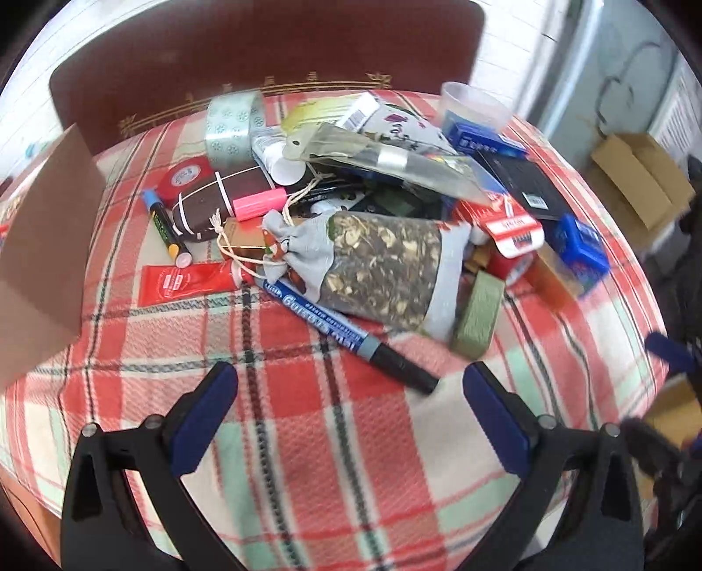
Please report the distance between the lens and point (171, 123).
[A] 27.0 inches [B] 5.9 inches [C] 12.6 inches
[C]
Kindly provide the distance between point (532, 195) and point (291, 367).
[A] 7.3 inches [B] 10.4 inches
[B]
How much more depth does point (291, 367) have than point (217, 400)?
[A] 2.8 inches [B] 1.7 inches
[A]
depth of point (278, 320)
[A] 6.9 inches [B] 3.2 inches [C] 1.5 inches
[A]
What's the camera depth reading for point (163, 126)?
[A] 18.9 inches [B] 12.5 inches
[B]
